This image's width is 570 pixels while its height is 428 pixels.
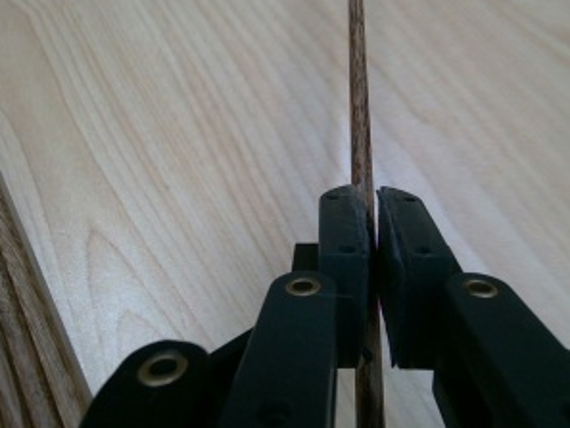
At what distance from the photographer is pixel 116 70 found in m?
0.175

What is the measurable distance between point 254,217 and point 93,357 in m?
0.065

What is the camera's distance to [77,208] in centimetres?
15.1

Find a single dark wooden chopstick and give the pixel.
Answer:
(359, 95)

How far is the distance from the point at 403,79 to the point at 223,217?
0.096m

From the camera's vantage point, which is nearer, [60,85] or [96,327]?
[96,327]

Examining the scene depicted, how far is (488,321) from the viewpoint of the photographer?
0.197 ft

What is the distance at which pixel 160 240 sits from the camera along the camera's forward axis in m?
0.146

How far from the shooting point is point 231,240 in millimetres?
145

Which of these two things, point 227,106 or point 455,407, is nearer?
point 455,407

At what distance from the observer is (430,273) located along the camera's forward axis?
2.89 inches

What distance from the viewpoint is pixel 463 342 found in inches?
2.43

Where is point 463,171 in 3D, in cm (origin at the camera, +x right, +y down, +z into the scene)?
(6.9, -1.6, 15.5)

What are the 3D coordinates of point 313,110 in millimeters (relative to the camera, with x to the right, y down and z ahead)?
(12, -42, 167)

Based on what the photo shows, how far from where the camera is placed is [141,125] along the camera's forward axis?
16.5cm

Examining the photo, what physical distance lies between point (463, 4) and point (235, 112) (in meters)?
0.125

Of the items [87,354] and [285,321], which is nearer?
[285,321]

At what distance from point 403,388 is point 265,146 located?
0.317 ft
